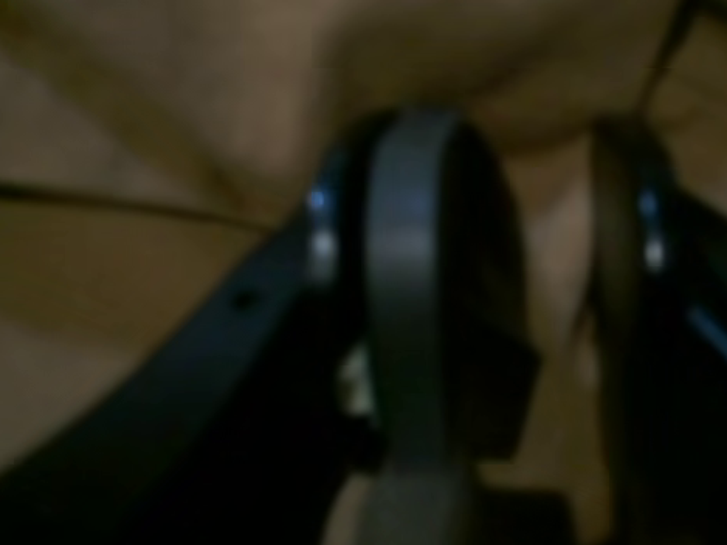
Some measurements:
the surface at 220,236 or the surface at 382,257 nearer to camera
Tell me briefly.
Answer:
That's the surface at 382,257.
Please tell me the depth of the surface at 436,409 as seen from the camera. A rough figure will do. Tell me briefly.
Answer:
0.09 m or so.
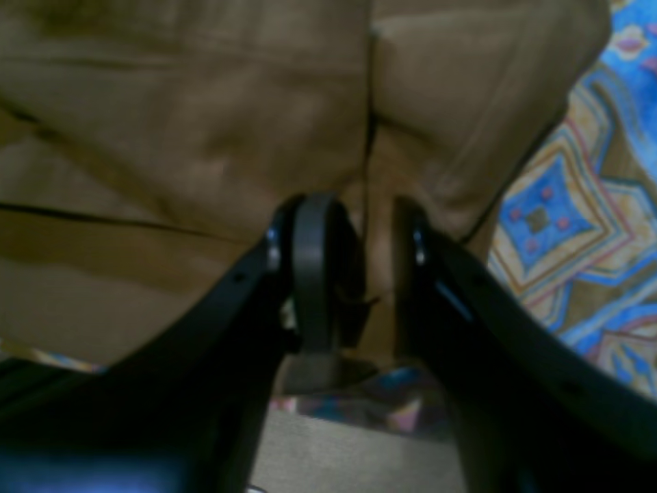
Please tell me the depth of the surface at 590,337 as seen from the camera. A rough figure will do. Tell me briefly.
Answer:
0.13 m or so.
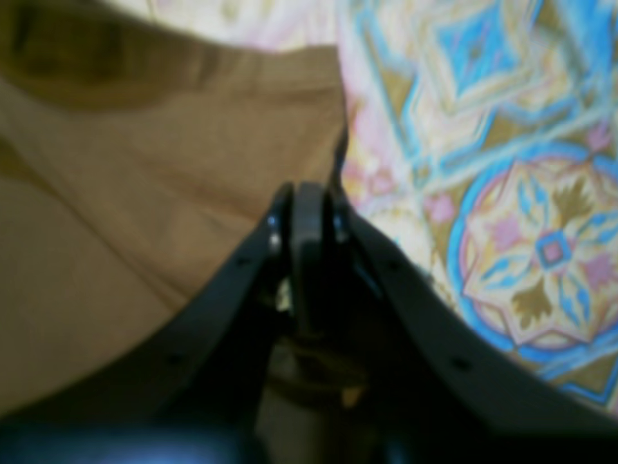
Please tell me the depth of the surface at 160,340 as seen from the camera. A rough figure will do. Tell me briefly.
Answer:
0.06 m or so.
